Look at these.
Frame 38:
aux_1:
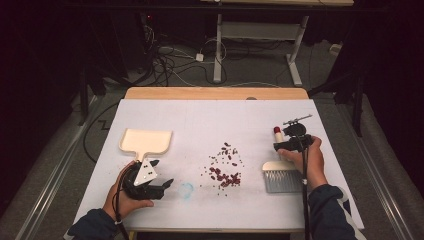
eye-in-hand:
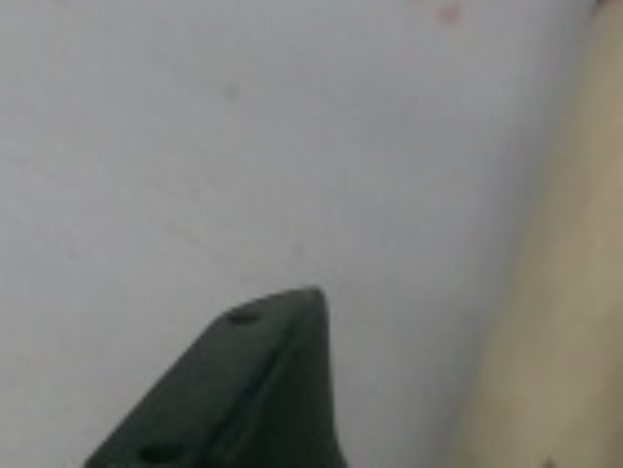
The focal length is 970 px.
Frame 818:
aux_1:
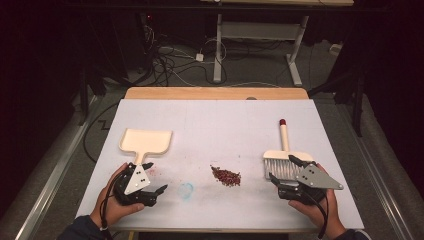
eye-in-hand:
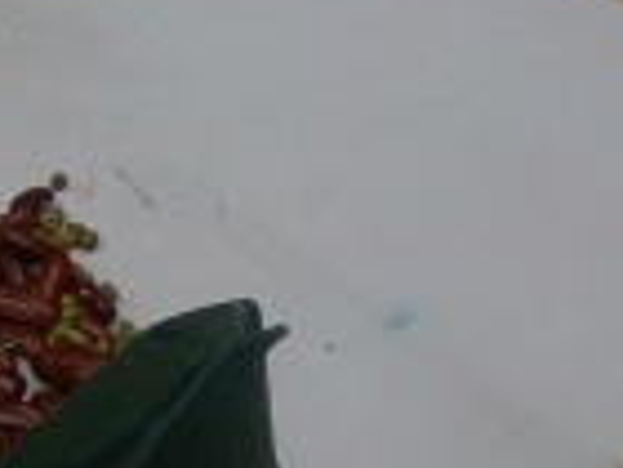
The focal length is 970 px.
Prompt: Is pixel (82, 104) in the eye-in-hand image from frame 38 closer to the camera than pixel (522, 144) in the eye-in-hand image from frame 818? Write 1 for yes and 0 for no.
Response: 1

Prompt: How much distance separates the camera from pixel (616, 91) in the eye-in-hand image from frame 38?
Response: ~12 cm

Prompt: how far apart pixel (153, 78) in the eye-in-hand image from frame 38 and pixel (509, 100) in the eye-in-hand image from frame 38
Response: ~5 cm

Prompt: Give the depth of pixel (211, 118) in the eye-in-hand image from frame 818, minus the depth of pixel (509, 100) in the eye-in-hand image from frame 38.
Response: 19 cm

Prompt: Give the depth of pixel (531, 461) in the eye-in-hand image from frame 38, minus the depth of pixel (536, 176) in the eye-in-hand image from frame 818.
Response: -22 cm

